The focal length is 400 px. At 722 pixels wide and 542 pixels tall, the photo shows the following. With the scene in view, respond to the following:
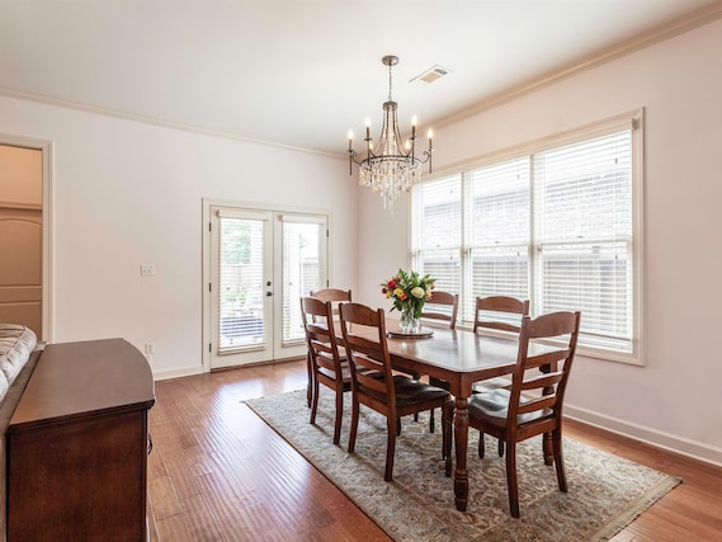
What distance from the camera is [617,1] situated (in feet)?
7.84

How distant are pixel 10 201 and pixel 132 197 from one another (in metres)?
1.94

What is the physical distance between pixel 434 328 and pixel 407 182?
1.14m

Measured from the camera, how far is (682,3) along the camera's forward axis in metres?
2.39

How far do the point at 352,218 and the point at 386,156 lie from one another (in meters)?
2.90

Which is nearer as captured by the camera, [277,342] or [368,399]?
[368,399]

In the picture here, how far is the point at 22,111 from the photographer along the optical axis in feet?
12.0

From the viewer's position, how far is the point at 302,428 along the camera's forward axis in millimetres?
2983

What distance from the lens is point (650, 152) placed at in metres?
2.74

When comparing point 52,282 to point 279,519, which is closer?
point 279,519

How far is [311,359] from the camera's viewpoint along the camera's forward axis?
3149 millimetres

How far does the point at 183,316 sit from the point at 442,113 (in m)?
3.55

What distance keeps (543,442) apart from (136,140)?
179 inches

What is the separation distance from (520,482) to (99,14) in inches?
149

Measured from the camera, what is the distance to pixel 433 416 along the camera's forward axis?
2.90m

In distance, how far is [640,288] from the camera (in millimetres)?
2773

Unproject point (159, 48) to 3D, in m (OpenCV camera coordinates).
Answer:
(-1.46, -1.61, 2.93)

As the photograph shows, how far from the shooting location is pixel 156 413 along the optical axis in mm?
3350

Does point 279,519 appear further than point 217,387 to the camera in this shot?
No

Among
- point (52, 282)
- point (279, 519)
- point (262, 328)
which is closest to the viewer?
point (279, 519)

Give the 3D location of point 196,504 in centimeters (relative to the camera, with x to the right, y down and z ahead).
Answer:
(-85, 121, 208)

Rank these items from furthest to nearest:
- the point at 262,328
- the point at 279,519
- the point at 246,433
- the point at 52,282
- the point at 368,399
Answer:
the point at 262,328 > the point at 52,282 > the point at 246,433 > the point at 368,399 > the point at 279,519

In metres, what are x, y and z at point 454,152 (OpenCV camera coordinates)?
(1.00, -1.25, 4.22)
